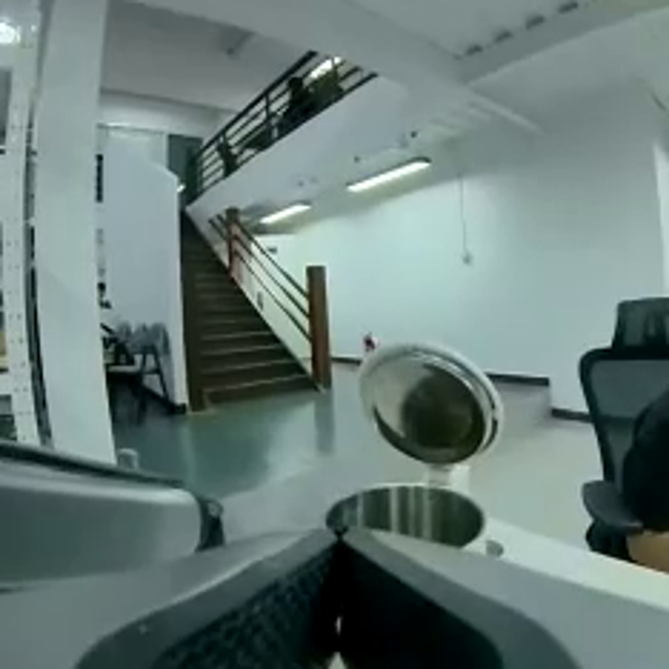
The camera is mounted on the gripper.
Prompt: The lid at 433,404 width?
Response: 12.4 centimeters

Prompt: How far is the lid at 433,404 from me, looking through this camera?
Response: 35.4 centimeters

